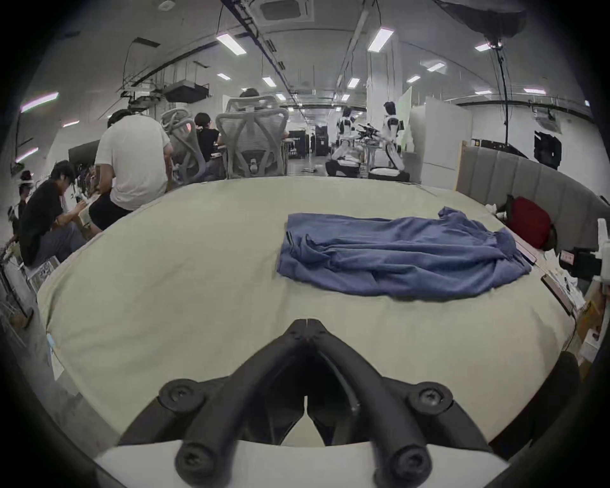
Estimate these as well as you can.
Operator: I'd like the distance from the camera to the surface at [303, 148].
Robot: 602 centimeters.
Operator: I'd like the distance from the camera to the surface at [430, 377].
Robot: 12 centimeters.
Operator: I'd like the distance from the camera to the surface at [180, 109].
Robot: 100 centimeters.
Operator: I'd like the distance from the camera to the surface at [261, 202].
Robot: 58 centimeters.
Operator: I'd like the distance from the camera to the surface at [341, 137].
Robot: 329 centimeters.
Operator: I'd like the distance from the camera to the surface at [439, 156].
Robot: 232 centimeters.
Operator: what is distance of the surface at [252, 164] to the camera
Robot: 125 centimeters.
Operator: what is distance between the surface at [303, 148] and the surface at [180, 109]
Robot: 563 centimeters.
